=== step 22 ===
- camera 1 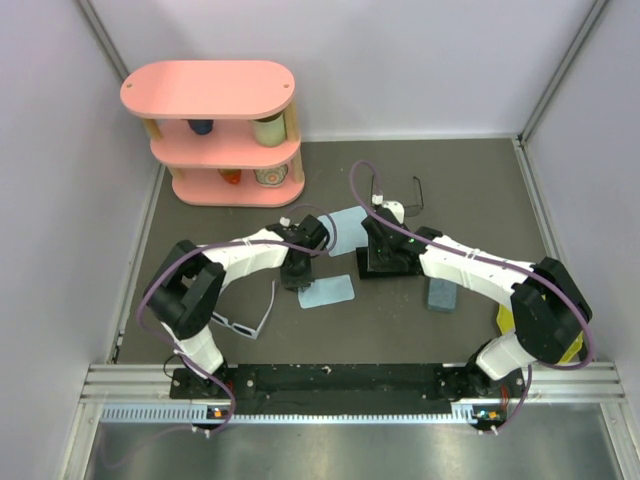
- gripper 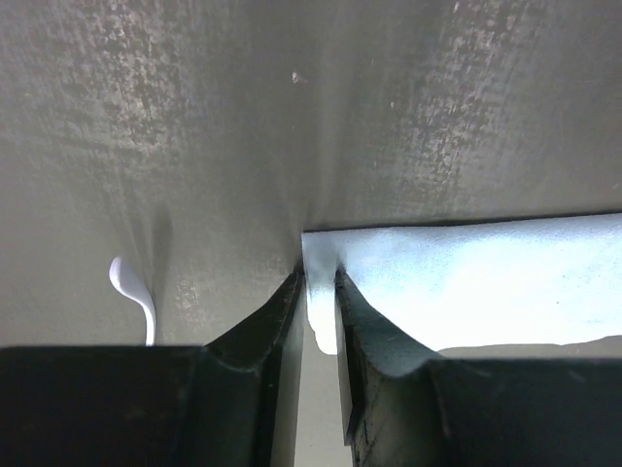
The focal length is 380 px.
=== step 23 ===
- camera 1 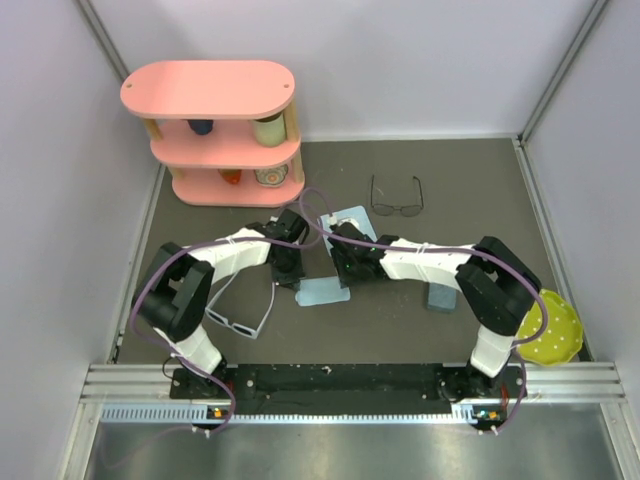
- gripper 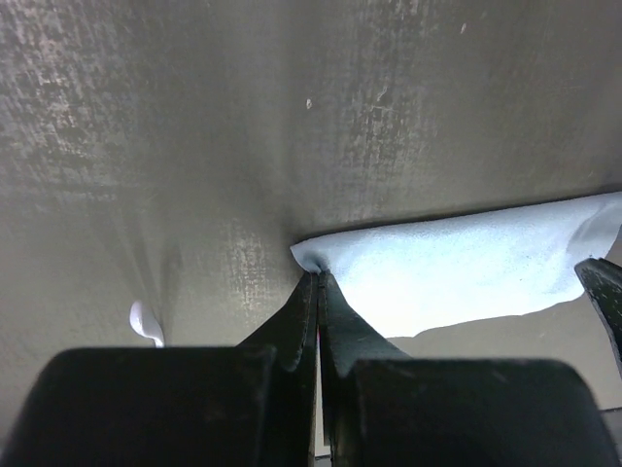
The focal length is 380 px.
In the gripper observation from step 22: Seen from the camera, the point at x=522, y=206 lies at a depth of 5.1 inches.
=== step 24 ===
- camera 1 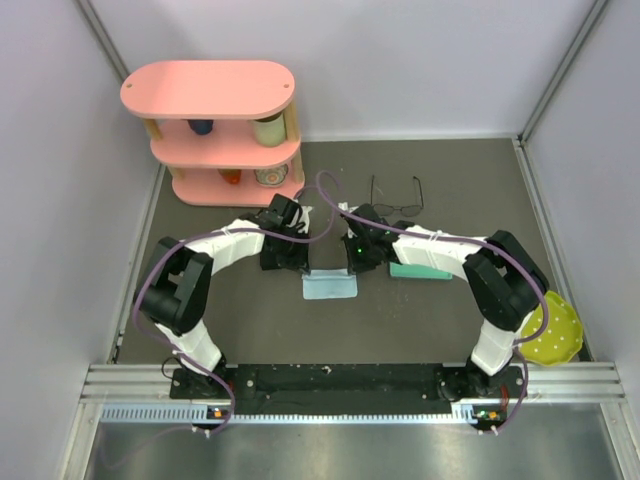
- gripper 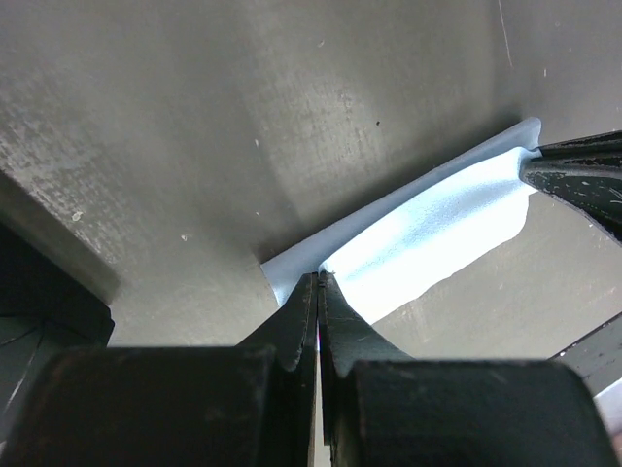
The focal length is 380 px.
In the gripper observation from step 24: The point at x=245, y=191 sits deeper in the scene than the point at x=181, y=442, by 4.4 inches.
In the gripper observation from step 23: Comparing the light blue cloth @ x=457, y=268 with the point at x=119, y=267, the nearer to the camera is the point at x=119, y=267.
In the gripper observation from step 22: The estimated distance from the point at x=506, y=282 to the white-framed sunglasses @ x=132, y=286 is 5.6 inches.
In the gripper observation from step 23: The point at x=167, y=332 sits 6.2 inches from the camera.
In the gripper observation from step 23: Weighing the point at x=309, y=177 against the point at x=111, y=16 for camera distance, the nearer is the point at x=111, y=16.
